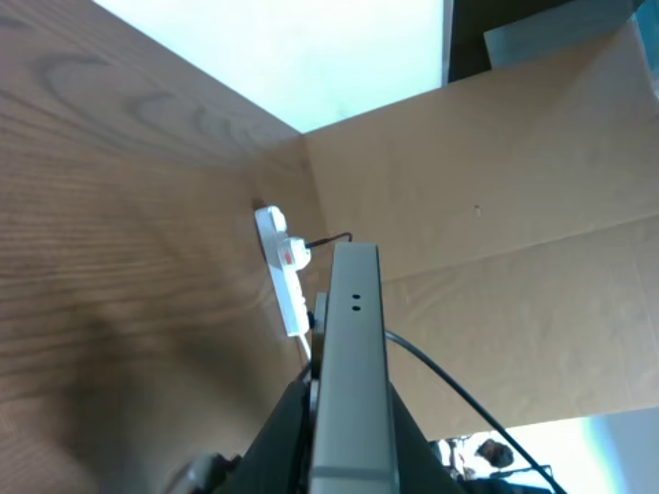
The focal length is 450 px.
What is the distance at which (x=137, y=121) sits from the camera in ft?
1.561

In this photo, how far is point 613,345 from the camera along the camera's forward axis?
0.937 metres

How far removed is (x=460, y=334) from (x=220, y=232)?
66.9cm

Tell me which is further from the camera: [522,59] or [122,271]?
[522,59]

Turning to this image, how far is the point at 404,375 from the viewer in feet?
3.493

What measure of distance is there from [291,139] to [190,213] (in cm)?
56.4

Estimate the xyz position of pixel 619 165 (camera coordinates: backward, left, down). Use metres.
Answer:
(-0.918, -0.616, -0.173)

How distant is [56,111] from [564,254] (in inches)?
37.67

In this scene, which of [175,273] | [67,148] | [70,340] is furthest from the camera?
[175,273]

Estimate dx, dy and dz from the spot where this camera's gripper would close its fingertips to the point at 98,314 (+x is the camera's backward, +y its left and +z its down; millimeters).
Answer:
(-259, 184, 20)

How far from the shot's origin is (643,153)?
0.904 m

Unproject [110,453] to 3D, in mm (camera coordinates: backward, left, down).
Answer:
(-328, 160, 151)

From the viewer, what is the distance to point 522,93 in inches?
38.23

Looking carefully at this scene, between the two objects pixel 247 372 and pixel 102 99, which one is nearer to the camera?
pixel 102 99

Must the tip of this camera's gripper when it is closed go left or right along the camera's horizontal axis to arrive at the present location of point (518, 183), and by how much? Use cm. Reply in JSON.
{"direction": "right", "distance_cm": 42.1}

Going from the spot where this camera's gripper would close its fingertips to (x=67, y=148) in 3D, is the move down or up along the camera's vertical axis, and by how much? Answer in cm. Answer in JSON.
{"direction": "up", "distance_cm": 11.4}

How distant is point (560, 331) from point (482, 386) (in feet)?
0.704

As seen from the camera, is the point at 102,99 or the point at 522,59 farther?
the point at 522,59

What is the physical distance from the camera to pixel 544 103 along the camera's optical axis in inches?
37.70

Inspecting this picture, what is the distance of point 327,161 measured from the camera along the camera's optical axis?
1.120 m

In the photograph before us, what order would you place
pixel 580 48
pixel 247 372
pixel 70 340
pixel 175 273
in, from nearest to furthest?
pixel 70 340 < pixel 175 273 < pixel 247 372 < pixel 580 48

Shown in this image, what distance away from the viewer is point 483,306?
1.018 metres

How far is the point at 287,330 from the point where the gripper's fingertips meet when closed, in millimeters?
631

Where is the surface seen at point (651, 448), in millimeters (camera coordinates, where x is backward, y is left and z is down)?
(-2746, -2055, 1285)

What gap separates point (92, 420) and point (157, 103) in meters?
0.354

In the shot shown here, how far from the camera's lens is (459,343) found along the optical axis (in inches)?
40.73

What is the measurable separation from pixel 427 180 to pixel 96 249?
812 millimetres
